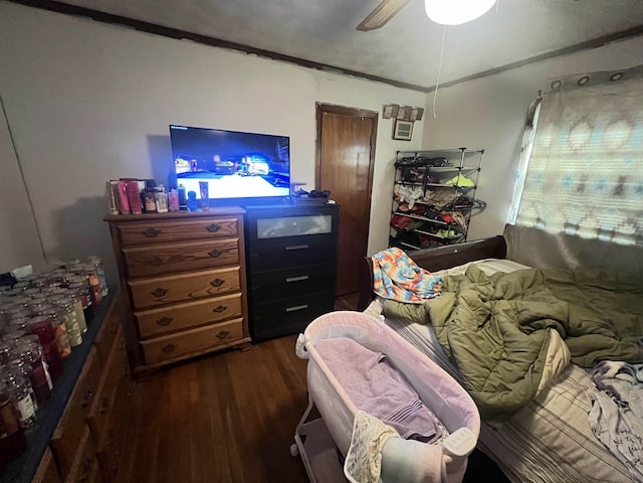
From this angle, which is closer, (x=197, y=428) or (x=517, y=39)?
(x=197, y=428)

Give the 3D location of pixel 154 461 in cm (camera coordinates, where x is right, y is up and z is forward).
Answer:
(-80, -105, 123)

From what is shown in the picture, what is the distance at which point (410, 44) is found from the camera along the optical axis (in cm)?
180

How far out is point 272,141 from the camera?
1979mm

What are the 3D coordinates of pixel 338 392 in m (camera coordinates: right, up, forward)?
(0.05, -0.49, 0.83)

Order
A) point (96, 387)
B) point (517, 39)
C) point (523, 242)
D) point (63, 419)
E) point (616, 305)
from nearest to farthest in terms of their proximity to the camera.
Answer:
point (63, 419), point (96, 387), point (616, 305), point (517, 39), point (523, 242)

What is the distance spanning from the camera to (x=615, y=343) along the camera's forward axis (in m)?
1.06

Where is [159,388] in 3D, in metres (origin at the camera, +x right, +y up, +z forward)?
(-1.03, -0.94, 1.63)

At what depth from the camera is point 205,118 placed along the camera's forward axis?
6.35 ft

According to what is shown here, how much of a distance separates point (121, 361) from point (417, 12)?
2.49 m

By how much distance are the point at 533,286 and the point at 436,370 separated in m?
1.13

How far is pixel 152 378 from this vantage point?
1.70 meters

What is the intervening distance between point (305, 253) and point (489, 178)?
184 cm

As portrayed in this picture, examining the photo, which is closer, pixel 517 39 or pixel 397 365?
pixel 397 365

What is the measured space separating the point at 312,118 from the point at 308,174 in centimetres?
50

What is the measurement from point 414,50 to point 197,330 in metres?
2.56

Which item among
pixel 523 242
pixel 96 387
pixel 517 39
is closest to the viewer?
pixel 96 387

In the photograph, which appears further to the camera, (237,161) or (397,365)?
(237,161)

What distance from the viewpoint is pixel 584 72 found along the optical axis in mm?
1762

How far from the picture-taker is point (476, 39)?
1.72 metres

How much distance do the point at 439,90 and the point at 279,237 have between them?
2358 millimetres

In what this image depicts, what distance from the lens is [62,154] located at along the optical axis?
5.34 ft

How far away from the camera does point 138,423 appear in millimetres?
1409
